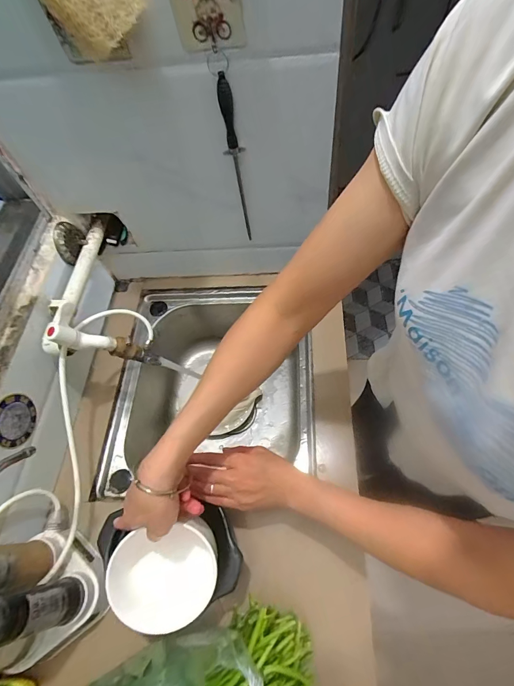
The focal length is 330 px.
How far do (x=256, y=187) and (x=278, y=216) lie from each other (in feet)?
0.250

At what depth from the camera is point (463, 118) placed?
187 mm

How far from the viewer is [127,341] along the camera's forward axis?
529mm

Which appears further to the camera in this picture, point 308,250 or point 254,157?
point 254,157

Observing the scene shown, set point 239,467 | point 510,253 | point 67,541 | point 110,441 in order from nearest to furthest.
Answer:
1. point 510,253
2. point 239,467
3. point 67,541
4. point 110,441

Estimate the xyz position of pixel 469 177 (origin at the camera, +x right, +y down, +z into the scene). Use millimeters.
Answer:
(130, -100, 195)

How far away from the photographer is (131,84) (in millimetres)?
438

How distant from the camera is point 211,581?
1.328 ft

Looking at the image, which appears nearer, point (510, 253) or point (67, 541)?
point (510, 253)

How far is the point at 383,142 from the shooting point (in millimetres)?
237

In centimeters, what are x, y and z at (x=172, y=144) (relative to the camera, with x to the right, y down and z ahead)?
(-11.5, -27.6, 48.6)

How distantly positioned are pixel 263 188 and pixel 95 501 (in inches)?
23.44

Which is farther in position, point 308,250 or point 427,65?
point 308,250

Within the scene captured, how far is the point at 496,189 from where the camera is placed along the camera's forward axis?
0.185 m

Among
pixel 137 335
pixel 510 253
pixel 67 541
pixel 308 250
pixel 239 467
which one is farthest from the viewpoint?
pixel 137 335

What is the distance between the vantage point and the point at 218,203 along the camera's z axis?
1.941 ft

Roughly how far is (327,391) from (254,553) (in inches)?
11.64

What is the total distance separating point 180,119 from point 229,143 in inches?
2.85

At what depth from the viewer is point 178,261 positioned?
2.366 feet

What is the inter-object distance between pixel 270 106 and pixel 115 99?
0.204m

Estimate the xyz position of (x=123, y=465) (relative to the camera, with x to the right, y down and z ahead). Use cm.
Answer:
(-23.6, 22.2, 60.2)

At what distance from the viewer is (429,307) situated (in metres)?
0.242

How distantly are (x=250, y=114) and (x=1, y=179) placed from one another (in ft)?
1.359
